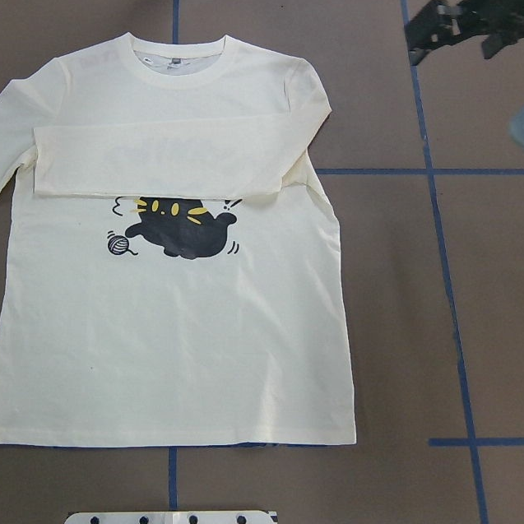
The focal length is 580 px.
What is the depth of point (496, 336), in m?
0.812
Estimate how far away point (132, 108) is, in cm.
93.5
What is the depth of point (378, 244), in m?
0.859
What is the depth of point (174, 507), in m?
0.709
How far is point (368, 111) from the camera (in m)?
0.939
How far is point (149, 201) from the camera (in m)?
0.881
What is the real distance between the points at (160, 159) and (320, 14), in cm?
40.4
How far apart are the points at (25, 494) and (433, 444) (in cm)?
53.6
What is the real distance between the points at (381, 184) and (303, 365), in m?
0.312
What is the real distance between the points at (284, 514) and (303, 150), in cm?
51.3
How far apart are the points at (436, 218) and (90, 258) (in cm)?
52.5
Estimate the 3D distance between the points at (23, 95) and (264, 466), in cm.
66.4
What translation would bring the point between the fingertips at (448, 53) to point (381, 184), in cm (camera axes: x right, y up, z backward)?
-0.9, -13.4, -21.3
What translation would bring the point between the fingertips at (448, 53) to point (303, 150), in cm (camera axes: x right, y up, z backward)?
-13.0, -8.3, -20.5
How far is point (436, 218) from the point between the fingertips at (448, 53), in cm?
27.6
